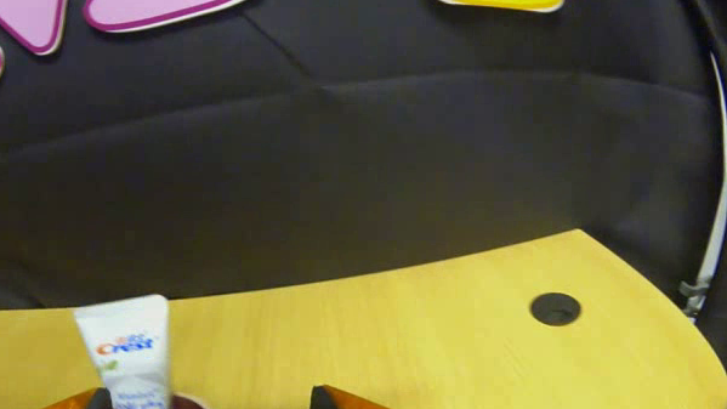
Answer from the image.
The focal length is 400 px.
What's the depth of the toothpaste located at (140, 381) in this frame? That's 5.8 inches.
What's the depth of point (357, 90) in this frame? That's 13.5 inches.
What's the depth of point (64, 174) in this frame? That's 11.8 inches.
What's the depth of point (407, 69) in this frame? That's 13.6 inches.
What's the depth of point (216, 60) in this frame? That's 11.6 inches.
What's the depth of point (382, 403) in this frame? That's 11.0 inches.
